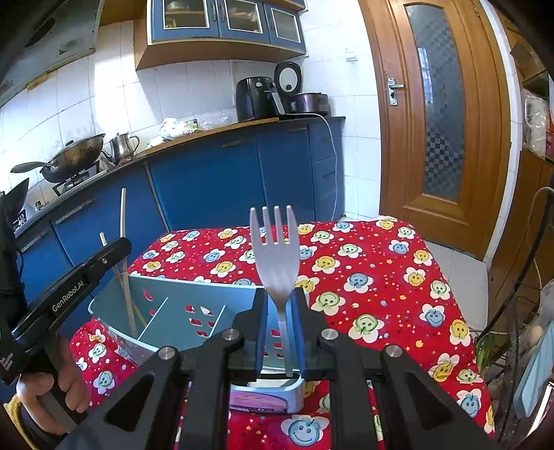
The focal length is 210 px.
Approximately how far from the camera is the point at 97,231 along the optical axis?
1.595ft

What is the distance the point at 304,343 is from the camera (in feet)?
0.242

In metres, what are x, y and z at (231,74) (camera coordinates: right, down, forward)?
(-0.310, -1.101, 1.066)

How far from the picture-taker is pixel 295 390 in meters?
0.113

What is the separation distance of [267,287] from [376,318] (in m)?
0.157

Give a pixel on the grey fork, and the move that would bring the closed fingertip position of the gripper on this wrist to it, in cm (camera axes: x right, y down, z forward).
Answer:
(275, 249), offset (-0.2, -3.1, 0.1)

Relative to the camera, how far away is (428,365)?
15.1cm

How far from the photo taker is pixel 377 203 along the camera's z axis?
4.552ft

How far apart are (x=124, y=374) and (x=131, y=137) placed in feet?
3.421

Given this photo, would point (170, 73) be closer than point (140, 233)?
No

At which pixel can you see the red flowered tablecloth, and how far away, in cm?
(381, 277), 26.4 cm

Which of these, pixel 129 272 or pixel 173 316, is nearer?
pixel 173 316

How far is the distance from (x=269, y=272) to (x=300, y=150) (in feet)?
3.474

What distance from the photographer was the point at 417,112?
33.66 inches

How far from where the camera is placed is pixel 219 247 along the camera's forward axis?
1.278 ft

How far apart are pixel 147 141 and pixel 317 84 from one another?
1.176 metres

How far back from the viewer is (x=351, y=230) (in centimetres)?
37.2

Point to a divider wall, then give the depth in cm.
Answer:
(152, 320), 14.6 cm

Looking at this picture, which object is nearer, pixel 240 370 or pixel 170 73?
pixel 240 370

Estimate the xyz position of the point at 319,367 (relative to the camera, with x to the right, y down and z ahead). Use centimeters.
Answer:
(1.4, 4.4, 6.3)
